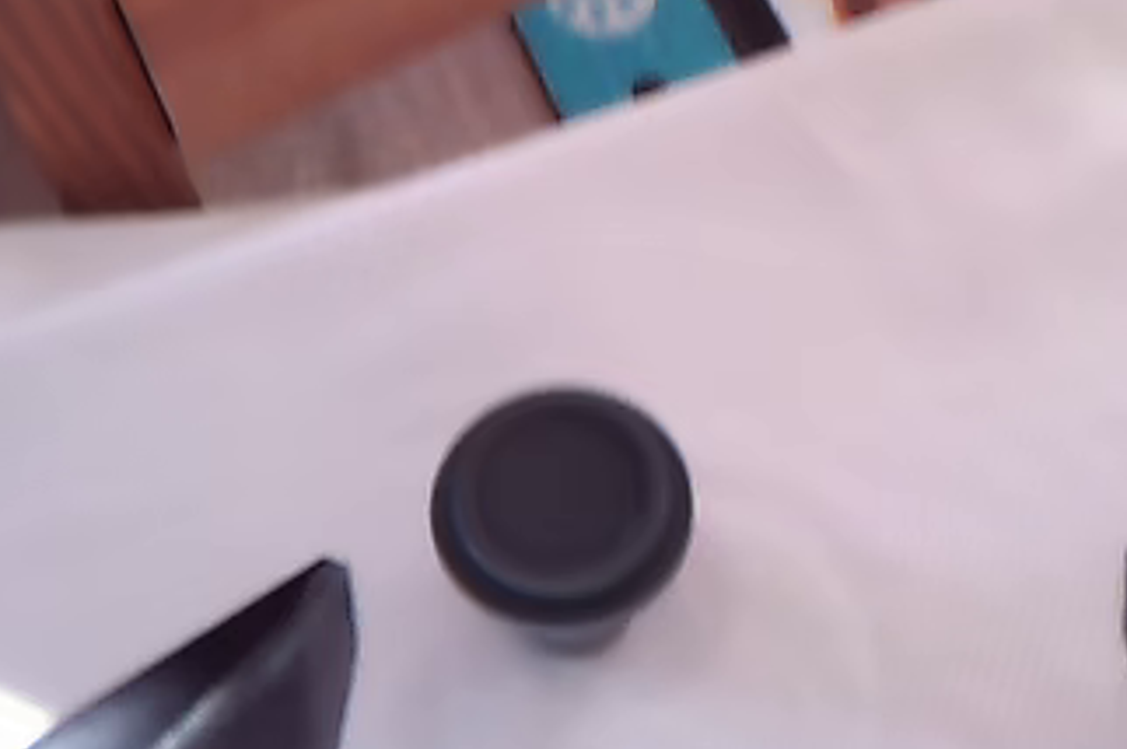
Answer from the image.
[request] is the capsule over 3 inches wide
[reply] no
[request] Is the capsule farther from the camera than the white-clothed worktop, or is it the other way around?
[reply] the white-clothed worktop
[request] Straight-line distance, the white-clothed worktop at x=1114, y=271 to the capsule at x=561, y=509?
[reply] 4.8 inches
